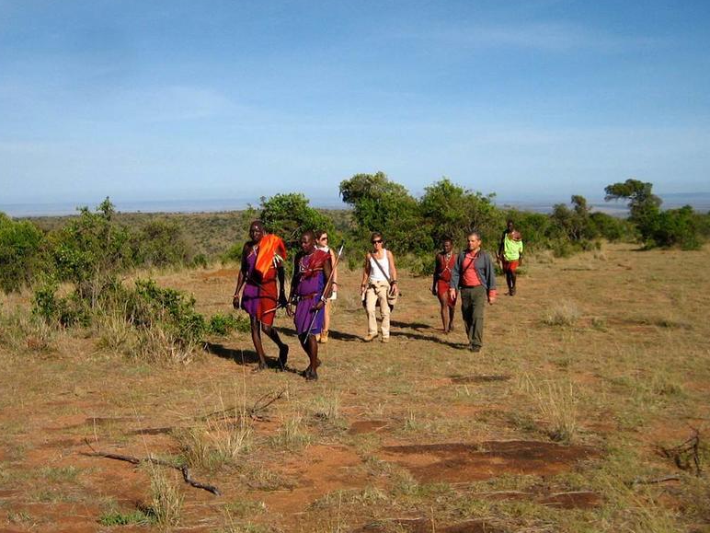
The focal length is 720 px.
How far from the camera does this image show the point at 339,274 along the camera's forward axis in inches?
830

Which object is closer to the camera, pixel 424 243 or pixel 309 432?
pixel 309 432

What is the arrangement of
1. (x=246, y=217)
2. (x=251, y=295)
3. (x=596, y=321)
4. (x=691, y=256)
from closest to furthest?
(x=251, y=295) → (x=596, y=321) → (x=246, y=217) → (x=691, y=256)

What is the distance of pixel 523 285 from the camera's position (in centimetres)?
1850

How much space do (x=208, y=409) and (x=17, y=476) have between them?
2.17m

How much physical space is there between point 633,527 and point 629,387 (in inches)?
151

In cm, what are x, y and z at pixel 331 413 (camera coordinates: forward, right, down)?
(666, -22, 137)

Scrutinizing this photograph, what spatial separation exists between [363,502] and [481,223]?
1883cm

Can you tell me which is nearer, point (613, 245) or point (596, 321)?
point (596, 321)

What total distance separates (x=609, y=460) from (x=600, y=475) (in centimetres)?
39

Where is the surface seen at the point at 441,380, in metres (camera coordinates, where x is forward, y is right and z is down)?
(8.41, 1.00, 1.33)

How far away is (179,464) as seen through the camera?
5443mm

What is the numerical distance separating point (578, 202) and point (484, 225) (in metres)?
18.0

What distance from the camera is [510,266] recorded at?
1554 centimetres

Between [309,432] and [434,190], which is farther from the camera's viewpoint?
[434,190]

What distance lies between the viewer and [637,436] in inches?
245

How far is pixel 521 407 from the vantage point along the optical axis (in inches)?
281

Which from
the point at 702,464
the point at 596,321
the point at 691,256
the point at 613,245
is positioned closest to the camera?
the point at 702,464

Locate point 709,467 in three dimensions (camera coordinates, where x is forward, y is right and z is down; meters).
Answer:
(5.44, 2.61, 1.48)

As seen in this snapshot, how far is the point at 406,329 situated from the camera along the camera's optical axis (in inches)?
484

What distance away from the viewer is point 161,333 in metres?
9.41

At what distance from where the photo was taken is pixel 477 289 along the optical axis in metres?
10.2

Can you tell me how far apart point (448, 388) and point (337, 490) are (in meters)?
3.16
